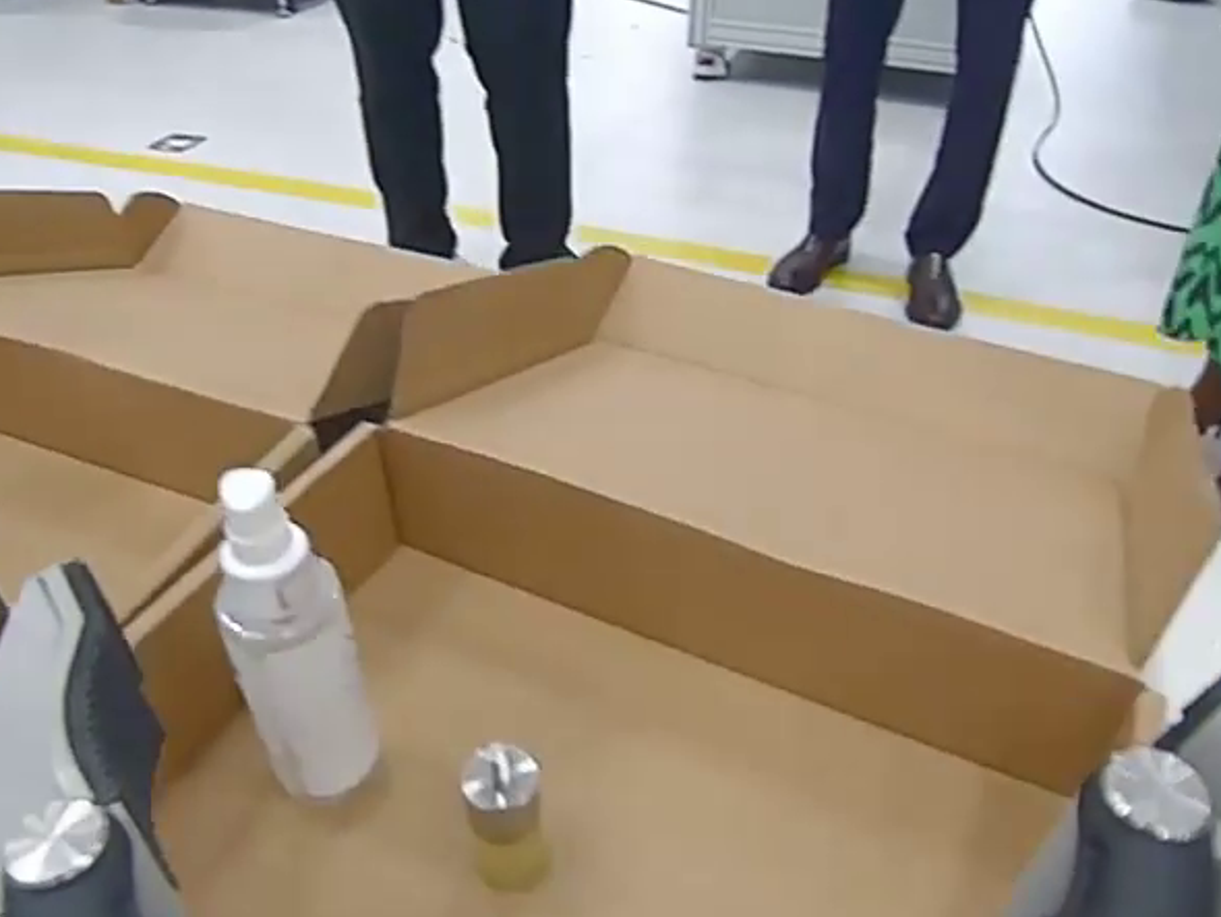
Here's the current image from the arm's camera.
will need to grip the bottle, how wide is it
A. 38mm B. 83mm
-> A. 38mm
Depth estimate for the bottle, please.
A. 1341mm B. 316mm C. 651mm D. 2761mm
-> B. 316mm
